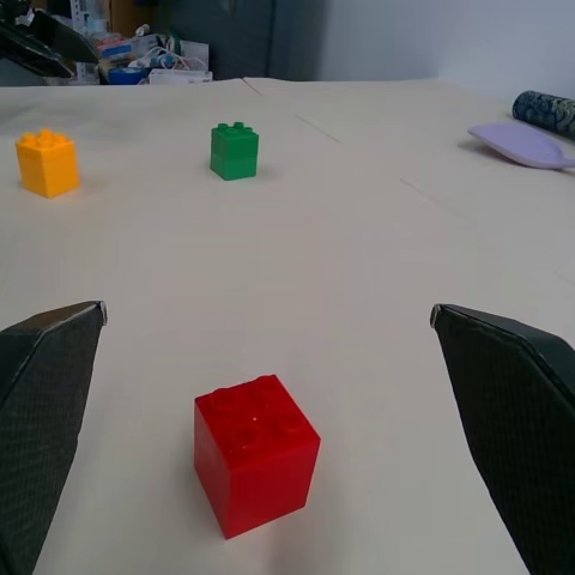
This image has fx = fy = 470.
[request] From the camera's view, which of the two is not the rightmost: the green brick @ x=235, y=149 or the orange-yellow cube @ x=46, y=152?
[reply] the orange-yellow cube
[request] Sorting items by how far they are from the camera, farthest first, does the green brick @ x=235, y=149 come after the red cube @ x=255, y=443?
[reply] no
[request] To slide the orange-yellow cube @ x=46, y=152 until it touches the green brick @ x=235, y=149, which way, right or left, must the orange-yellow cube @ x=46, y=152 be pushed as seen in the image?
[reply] right
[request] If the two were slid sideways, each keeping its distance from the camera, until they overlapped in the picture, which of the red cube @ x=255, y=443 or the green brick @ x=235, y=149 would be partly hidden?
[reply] the green brick
